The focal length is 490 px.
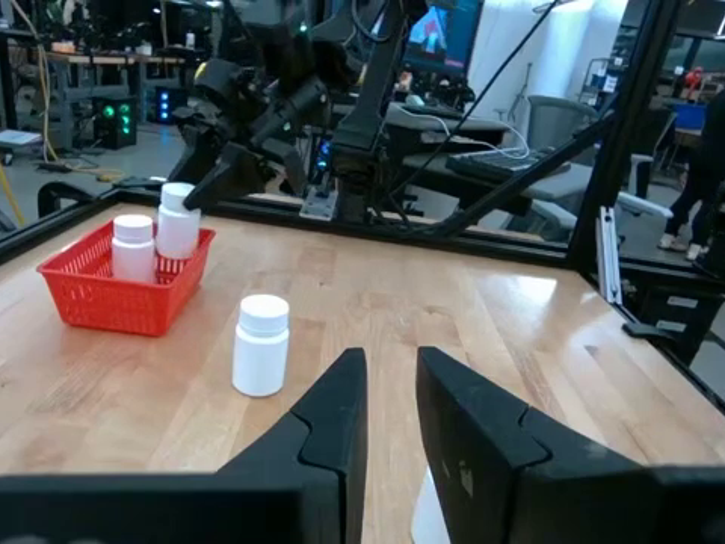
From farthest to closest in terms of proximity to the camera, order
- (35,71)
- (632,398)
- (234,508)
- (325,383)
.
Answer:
(35,71), (632,398), (325,383), (234,508)

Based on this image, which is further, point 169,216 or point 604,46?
point 604,46

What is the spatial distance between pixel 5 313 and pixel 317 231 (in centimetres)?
42.9

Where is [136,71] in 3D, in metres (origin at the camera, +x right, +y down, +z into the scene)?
(-1.811, -1.601, 3.833)

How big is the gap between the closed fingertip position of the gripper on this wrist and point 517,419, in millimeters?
42

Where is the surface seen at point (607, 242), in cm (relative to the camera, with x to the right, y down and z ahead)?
(35.2, -4.2, 71.7)

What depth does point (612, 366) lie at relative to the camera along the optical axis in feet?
1.657

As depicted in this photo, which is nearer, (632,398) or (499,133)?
(632,398)

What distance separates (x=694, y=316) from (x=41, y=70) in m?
3.867

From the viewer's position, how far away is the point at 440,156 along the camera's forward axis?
1.028 meters

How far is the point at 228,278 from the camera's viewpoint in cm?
55.3

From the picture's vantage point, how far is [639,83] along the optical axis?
67.1cm

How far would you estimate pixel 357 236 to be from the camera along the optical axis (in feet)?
2.479

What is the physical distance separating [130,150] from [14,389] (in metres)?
4.043

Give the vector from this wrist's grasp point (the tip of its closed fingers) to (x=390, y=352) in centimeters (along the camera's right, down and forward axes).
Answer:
(2.0, 5.6, 35.1)

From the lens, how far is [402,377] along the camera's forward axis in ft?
1.400

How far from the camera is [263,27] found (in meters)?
0.454

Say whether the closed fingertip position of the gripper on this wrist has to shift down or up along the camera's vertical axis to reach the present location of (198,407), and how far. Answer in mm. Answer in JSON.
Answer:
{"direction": "down", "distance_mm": 78}

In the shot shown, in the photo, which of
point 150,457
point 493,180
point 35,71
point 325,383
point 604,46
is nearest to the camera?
point 325,383

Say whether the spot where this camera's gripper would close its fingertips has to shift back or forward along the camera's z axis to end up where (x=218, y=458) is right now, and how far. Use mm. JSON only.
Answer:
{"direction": "forward", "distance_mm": 198}

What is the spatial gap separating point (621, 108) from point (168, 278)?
0.639m

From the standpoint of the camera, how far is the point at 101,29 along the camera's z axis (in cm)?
340.6

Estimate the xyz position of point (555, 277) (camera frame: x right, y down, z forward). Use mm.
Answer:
(281, 8, 728)

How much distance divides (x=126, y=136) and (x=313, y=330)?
13.129ft

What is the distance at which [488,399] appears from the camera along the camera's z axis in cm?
7.8

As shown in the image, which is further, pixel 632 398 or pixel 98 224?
pixel 98 224

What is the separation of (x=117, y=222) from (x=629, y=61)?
698 millimetres
